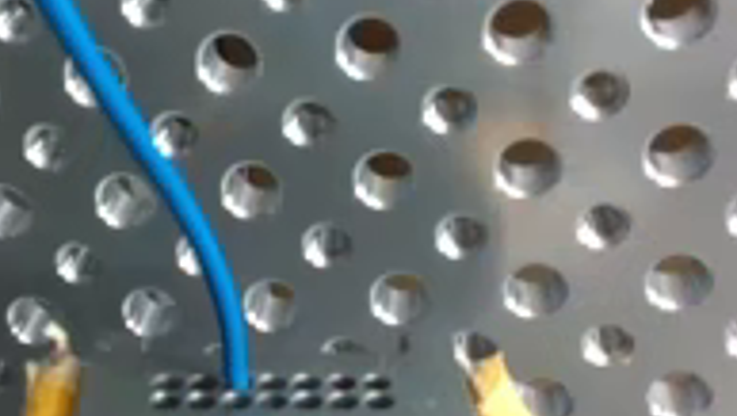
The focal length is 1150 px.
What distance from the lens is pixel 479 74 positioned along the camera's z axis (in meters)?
0.161

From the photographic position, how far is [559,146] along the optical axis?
16.5 centimetres

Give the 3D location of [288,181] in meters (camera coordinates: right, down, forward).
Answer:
(-0.012, -0.004, 0.169)

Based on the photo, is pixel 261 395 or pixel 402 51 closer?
pixel 261 395

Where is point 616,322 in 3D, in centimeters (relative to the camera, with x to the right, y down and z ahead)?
(3.7, 1.7, 17.6)

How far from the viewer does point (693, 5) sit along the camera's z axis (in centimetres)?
15.9

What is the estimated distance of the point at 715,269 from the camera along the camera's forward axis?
17.1 cm

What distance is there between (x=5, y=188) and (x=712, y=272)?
10.7 cm

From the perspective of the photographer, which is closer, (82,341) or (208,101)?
(208,101)

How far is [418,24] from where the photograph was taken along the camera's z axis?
0.158m

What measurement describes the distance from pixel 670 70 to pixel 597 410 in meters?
0.056

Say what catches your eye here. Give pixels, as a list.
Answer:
- blue cable (89, 43)

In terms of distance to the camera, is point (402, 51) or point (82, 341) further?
point (82, 341)

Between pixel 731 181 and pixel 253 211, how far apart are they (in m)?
0.068

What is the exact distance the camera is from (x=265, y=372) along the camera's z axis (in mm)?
123

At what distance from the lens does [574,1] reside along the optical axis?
0.511 ft

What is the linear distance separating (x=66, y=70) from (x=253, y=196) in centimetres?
3.4

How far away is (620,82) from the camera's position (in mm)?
162
